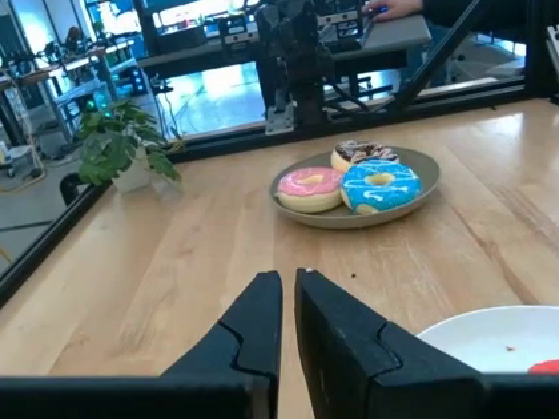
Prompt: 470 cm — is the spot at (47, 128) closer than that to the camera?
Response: Yes.

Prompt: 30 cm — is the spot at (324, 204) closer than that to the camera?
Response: No.

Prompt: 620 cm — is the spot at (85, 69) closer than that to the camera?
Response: Yes.

